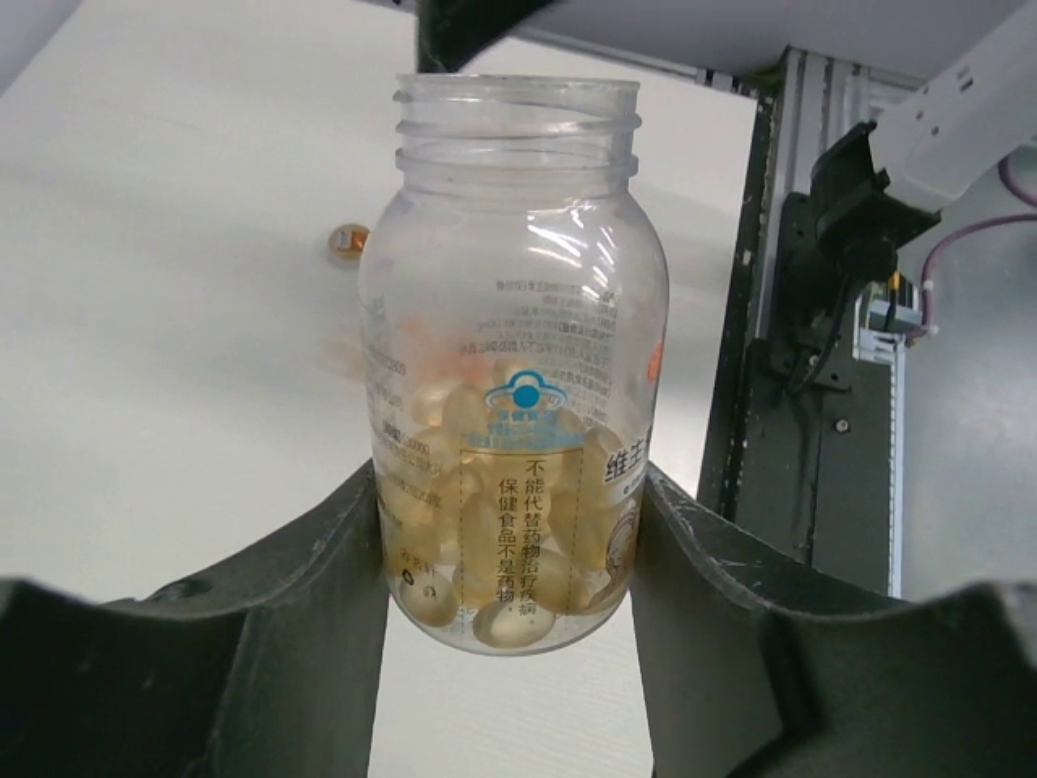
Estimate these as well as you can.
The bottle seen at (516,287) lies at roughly 8.9 centimeters from the camera.
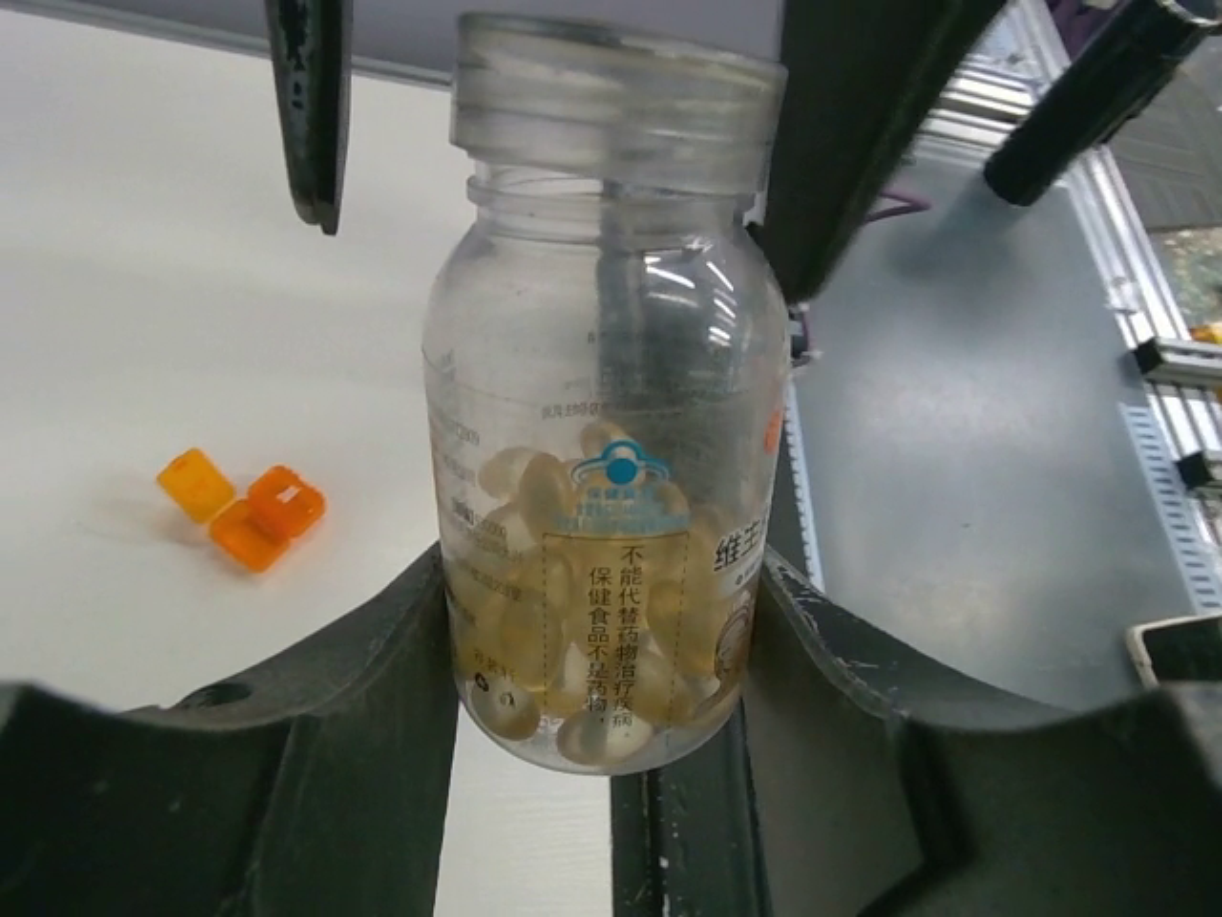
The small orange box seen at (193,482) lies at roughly 41.9 centimeters from the camera.
